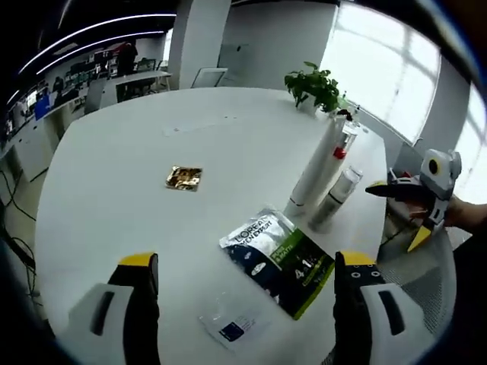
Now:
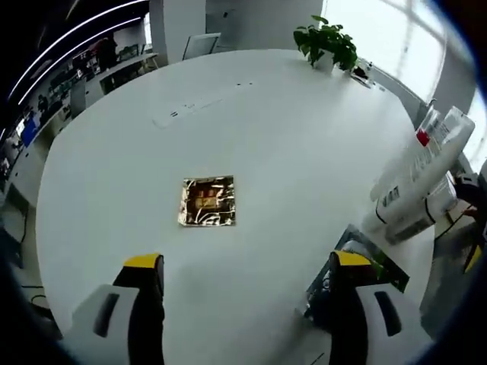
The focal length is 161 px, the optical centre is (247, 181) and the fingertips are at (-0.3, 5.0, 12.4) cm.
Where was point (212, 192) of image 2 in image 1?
[187, 173]
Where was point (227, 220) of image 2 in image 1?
[192, 188]
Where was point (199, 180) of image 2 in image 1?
[182, 167]
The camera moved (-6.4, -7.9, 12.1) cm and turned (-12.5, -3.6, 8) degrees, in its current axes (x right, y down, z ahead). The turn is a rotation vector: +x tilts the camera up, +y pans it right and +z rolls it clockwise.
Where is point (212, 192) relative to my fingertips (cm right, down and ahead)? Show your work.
Match in image 1: (187, 173)
Lens distortion: small
Without the rotation = (187, 173) rotated by (12.5, 3.6, -8) degrees = (194, 145)
Parallax in y = 145 - 192 = -47 px
Pixels from centre = 145 - 181 = -36 px
Depth = (focal length · move down - pixels from centre · move ahead) / parallax = (161 · (-7.9) - (-36) · 12.1) / (-47) = (-1271.9 - (-435.6)) / (-47) = -836.3 / (-47) = 17.8 cm
Right of the camera = (x - centre x) · depth / focal length = (212 - 247) · 17.8 / 161 = -3.9 cm
Down from the camera = (y - centre y) · depth / focal length = (192 - 181) · 17.8 / 161 = 1.2 cm
Offset = (right, down, depth) - fingertips = (-3.9, 1.2, 17.8) - (-0.3, 5.0, 12.4) = (-3.6, -3.8, 5.4) cm
Is that point where the fingertips would close? no
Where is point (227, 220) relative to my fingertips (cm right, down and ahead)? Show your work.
Match in image 1: (192, 188)
Lens distortion: small
Without the rotation = (192, 188) rotated by (12.5, 3.6, -8) degrees = (202, 160)
Parallax in y = 160 - 220 = -60 px
Pixels from centre = 160 - 181 = -21 px
Depth = (focal length · move down - pixels from centre · move ahead) / parallax = (161 · (-7.9) - (-21) · 12.1) / (-60) = (-1271.9 - (-254.1)) / (-60) = -1017.8 / (-60) = 17.0 cm
Right of the camera = (x - centre x) · depth / focal length = (227 - 247) · 17.0 / 161 = -2.1 cm
Down from the camera = (y - centre y) · depth / focal length = (220 - 181) · 17.0 / 161 = 4.1 cm
Offset = (right, down, depth) - fingertips = (-2.1, 4.1, 17.0) - (-0.3, 5.0, 12.4) = (-1.8, -0.9, 4.6) cm
Is that point where the fingertips would close? no
